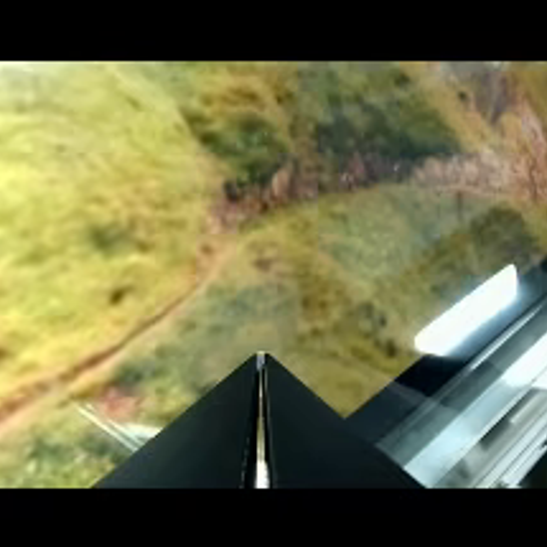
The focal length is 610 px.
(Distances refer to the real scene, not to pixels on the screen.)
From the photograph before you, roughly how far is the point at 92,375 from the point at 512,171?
44.1 centimetres

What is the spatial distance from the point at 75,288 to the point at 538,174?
1.600 feet

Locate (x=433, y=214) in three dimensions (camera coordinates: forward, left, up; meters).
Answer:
(0.520, -0.135, 0.049)

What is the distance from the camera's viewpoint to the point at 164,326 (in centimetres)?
36.1

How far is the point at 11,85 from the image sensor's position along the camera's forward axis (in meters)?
0.293

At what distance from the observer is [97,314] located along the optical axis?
334mm

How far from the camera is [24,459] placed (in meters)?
0.319

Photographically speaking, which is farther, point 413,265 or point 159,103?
point 413,265

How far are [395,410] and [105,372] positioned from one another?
0.944ft

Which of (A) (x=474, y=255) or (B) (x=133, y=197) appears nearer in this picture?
(B) (x=133, y=197)

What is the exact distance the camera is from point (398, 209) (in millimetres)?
488

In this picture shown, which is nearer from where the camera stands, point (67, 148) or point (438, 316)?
point (67, 148)

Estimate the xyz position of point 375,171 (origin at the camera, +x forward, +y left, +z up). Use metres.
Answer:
(0.465, -0.077, 0.077)

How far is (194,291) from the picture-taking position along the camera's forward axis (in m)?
0.371

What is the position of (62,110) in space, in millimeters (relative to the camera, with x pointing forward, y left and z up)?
(303, 105, 81)

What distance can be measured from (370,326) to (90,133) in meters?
0.271

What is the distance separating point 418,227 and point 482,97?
13.4 centimetres

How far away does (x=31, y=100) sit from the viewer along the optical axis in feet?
0.976

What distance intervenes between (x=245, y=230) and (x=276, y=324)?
0.235 feet

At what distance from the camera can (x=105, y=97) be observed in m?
0.317

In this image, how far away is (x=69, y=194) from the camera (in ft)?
1.026
